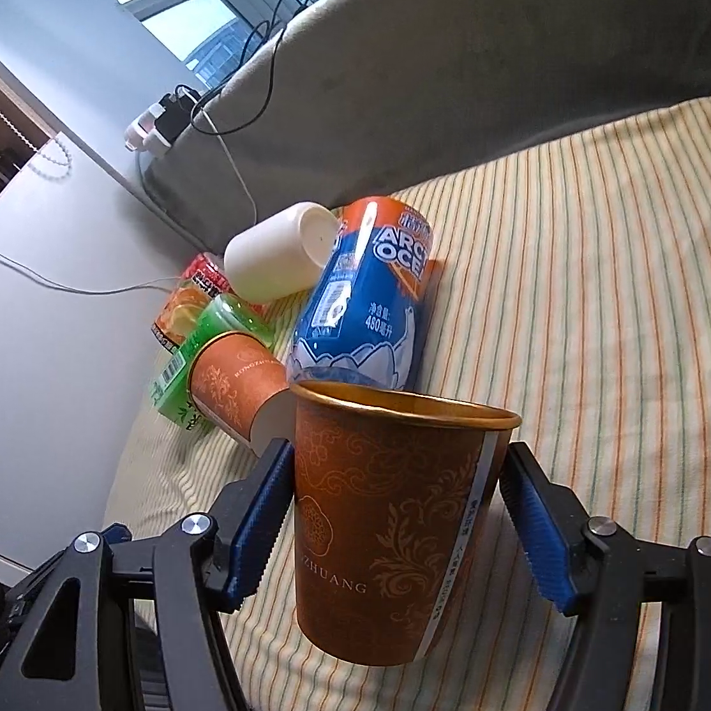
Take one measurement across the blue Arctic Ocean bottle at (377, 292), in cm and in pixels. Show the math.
True size: about 5.7 cm
Edge pixels: (317, 284), (419, 299)
Size in the image = sqrt((419 - 317)^2 + (299 - 284)^2) = 103 px
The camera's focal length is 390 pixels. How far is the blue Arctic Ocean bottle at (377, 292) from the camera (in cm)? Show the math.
Depth = focal length * true size / size in the image = 390 * 5.7 / 103 = 21.6 cm
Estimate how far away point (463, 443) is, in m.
0.087
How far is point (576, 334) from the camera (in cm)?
17.6
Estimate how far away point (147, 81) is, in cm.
51.8
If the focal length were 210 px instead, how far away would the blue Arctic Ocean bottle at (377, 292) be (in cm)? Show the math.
Depth = focal length * true size / size in the image = 210 * 5.7 / 103 = 11.6 cm
